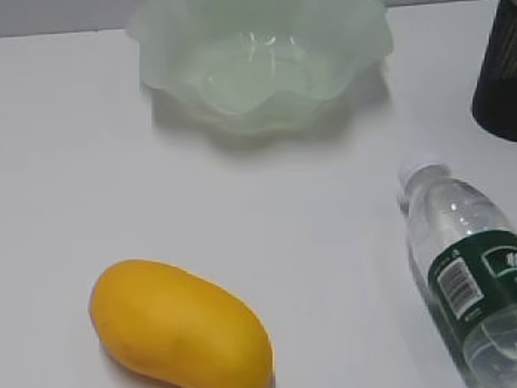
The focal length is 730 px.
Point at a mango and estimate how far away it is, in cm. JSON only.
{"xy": [168, 325], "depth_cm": 39.2}
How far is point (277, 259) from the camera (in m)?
0.486
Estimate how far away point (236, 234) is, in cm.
50.3
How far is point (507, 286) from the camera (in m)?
0.392
